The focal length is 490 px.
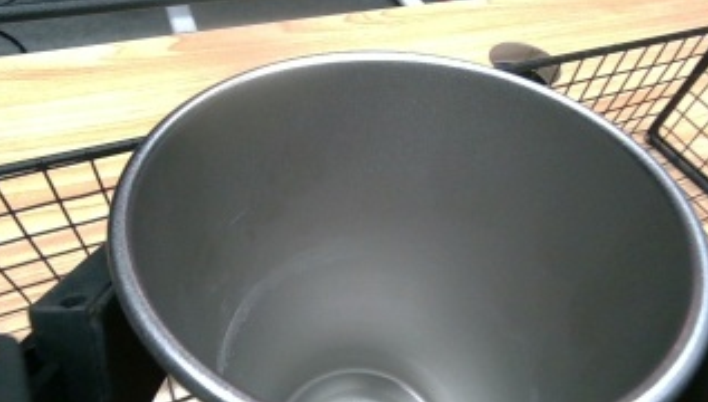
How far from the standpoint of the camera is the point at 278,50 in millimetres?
305

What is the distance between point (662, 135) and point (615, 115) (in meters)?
0.03

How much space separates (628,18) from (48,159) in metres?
0.42

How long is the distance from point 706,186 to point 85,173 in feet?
1.07

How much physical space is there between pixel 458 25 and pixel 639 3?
18.0cm

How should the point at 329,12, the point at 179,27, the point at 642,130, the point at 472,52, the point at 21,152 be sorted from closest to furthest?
the point at 21,152
the point at 642,130
the point at 472,52
the point at 179,27
the point at 329,12

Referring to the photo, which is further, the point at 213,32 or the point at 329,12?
the point at 329,12

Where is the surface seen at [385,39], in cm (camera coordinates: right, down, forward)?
(2.1, -10.9, 32.8)

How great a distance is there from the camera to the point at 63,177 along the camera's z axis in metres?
0.22

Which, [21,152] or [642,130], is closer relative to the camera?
[21,152]

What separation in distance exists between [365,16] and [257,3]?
125.6cm

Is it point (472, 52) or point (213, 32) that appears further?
point (472, 52)

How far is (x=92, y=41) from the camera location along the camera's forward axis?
1.25m

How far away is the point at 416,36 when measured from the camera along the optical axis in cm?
33.6

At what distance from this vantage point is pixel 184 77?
27.7cm

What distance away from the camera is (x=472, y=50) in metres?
0.33

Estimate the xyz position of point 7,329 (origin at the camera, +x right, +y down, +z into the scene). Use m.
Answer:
(-0.128, 0.047, 0.172)

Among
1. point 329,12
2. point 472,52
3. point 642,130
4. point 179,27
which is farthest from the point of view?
point 329,12

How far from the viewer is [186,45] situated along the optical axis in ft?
0.97

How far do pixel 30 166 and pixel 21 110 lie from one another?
0.14 meters

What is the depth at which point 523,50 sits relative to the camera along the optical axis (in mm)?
343

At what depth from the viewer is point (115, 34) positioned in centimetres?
128.4

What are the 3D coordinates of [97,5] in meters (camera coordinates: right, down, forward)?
(-0.059, -0.045, 0.110)
